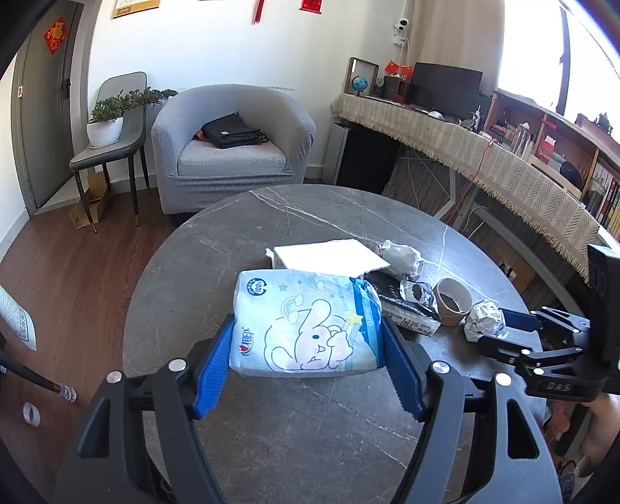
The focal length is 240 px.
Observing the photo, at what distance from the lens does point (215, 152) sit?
91.8cm

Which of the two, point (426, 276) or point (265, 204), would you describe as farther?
point (265, 204)

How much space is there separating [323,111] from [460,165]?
1082mm

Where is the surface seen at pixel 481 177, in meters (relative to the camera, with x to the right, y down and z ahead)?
(0.635, -0.291, 0.667)

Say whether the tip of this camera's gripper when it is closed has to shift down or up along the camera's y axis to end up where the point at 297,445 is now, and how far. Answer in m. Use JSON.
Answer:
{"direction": "down", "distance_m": 0.079}

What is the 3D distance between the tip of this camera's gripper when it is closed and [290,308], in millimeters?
20

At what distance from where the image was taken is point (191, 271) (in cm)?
20.1

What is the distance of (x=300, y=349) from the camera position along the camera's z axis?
10.2 cm

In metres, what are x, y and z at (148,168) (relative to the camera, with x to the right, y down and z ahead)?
(-1.048, -0.583, 1.237)

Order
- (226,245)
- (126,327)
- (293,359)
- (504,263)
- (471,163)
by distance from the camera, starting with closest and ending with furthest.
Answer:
(293,359)
(126,327)
(226,245)
(471,163)
(504,263)

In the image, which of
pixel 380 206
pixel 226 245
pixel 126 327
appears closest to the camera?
pixel 126 327

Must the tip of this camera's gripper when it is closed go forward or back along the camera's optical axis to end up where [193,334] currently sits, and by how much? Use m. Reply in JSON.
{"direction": "forward", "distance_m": 0.026}

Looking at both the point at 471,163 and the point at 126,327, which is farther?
the point at 471,163

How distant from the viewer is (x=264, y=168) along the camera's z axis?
96.4 cm

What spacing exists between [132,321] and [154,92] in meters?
1.329

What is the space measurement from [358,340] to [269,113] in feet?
4.188

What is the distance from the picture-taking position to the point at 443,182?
126.4cm

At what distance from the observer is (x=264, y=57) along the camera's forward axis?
1.067m

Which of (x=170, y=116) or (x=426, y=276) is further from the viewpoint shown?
(x=170, y=116)

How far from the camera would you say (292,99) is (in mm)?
1056

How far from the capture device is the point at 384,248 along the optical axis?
0.211m

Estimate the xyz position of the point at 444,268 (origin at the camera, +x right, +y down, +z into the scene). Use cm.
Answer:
(17.9, 1.5, 27.4)

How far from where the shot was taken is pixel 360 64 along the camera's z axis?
4.085ft

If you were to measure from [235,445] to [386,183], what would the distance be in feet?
5.991

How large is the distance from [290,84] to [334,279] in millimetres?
1600

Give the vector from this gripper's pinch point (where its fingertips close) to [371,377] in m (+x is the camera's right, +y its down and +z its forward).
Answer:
(0.047, 0.053, 0.023)

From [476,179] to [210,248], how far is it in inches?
35.51
